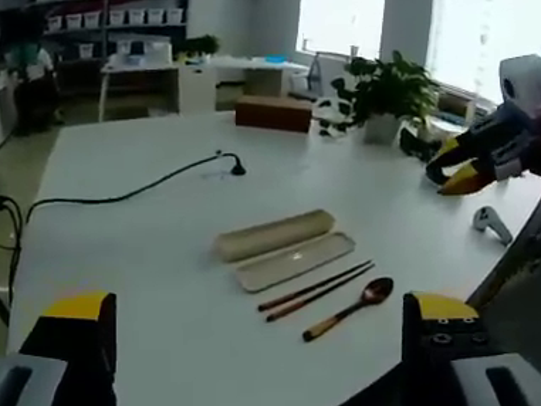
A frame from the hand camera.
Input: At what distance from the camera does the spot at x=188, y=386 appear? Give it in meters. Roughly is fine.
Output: 0.31
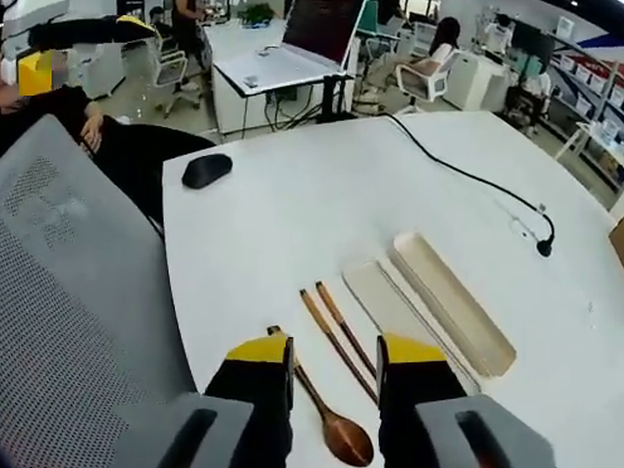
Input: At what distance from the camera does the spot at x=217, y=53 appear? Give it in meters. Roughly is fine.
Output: 1.50
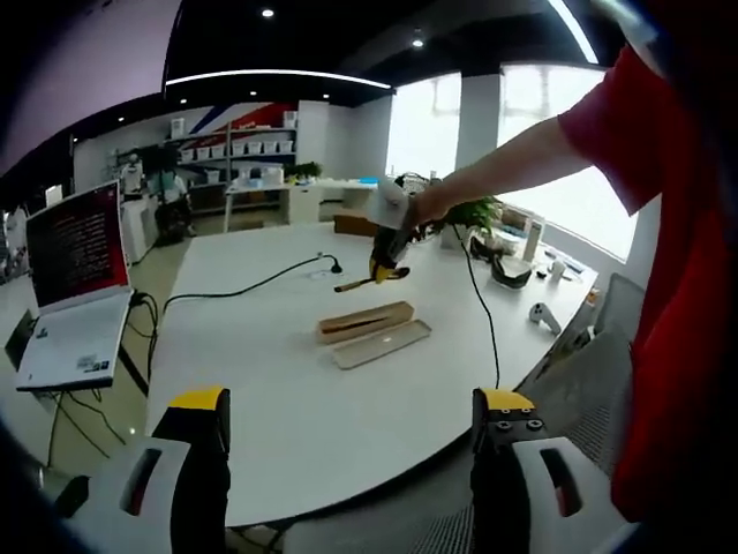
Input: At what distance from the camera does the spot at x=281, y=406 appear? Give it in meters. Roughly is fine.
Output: 0.34
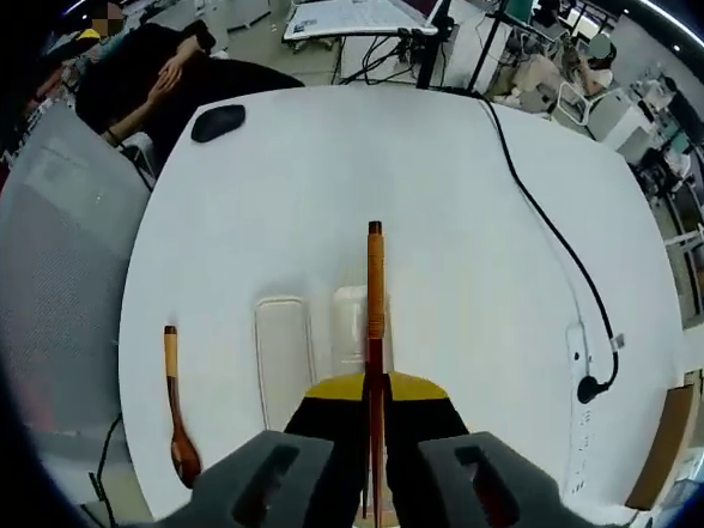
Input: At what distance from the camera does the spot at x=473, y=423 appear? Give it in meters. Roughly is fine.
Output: 0.19
